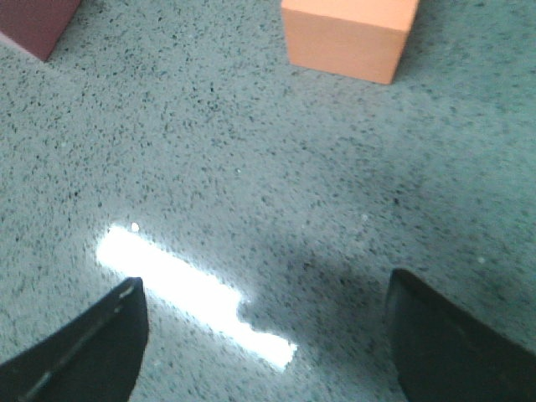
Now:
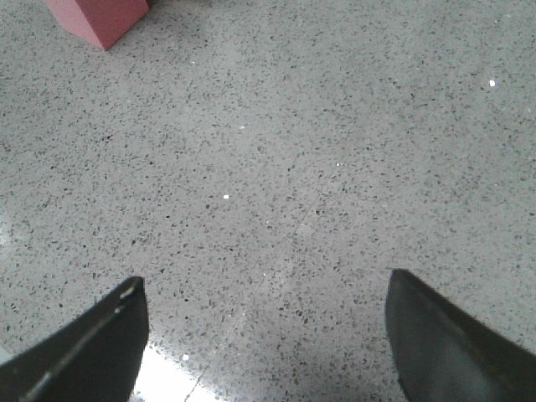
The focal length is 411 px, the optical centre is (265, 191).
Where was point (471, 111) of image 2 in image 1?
[529, 130]
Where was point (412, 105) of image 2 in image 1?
[453, 125]
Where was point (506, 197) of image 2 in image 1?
out of view
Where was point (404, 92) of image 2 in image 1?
[442, 105]
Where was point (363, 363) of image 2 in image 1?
out of view
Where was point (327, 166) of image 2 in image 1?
[351, 220]
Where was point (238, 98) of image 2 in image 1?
[228, 127]
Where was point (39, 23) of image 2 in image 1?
out of view
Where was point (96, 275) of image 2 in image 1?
hidden
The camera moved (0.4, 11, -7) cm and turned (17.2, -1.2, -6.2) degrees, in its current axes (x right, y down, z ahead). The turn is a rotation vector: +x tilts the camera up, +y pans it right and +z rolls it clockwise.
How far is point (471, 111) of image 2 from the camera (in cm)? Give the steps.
Same point in image 1: (529, 130)
Lens distortion: small
Corrected for the turn = (529, 130) rotated by (-17.2, 1.2, 6.2) degrees = (543, 284)
Shift in y = 284 - 111 = 173 px
Pixels from centre = 284 - 191 = 93 px
Depth = (focal length * move down - pixels from centre * move ahead) / shift = (411 * 11 - 93 * (-7)) / 173 = (4521 - (-651)) / 173 = 5172 / 173 = 29.9 cm
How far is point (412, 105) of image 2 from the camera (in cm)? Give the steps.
Same point in image 1: (453, 125)
Lens distortion: small
Corrected for the turn = (453, 125) rotated by (-17.2, 1.2, 6.2) degrees = (464, 271)
Shift in y = 271 - 105 = 166 px
Pixels from centre = 271 - 191 = 80 px
Depth = (focal length * move down - pixels from centre * move ahead) / shift = (411 * 11 - 80 * (-7)) / 166 = (4521 - (-560)) / 166 = 5081 / 166 = 30.6 cm
